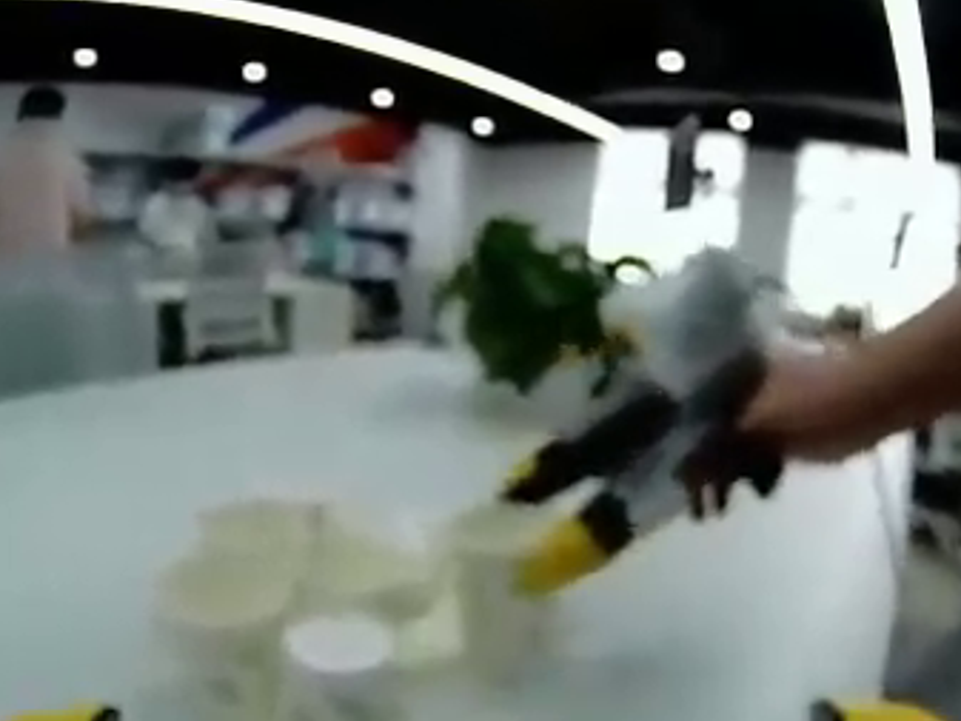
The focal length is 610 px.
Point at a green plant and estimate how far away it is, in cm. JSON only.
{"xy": [531, 294], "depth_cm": 80.6}
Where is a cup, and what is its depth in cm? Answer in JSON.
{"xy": [340, 708], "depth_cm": 24.8}
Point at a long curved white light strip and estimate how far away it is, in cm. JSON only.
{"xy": [163, 1], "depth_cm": 252.0}
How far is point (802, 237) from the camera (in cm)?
444.9
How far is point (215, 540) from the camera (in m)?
0.352
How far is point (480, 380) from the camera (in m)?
1.200
